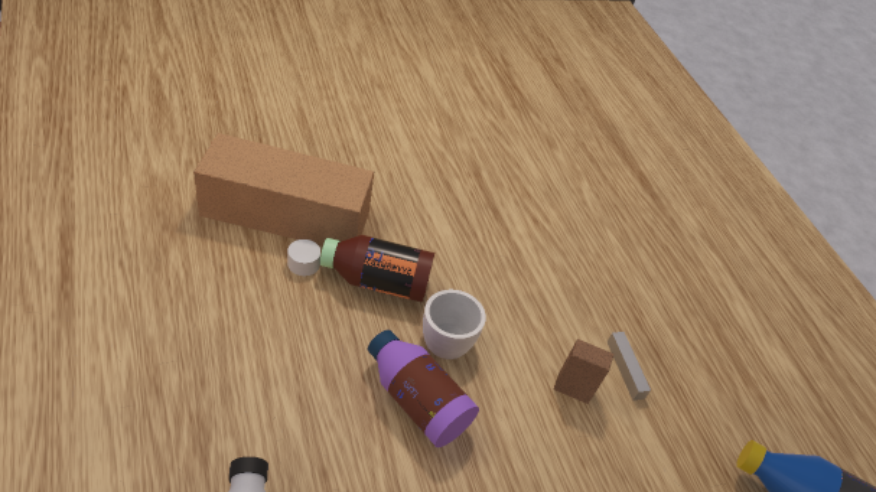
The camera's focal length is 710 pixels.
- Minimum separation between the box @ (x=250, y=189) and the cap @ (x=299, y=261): 15 millimetres
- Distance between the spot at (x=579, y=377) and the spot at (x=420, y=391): 163 millimetres
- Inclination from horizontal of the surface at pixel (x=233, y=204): 90 deg
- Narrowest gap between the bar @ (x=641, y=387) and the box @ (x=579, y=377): 38 millimetres
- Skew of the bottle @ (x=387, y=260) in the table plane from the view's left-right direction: 10 deg
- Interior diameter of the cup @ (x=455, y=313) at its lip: 52 millimetres
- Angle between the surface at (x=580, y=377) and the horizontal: 90 deg
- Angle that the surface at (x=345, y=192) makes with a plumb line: 90 deg
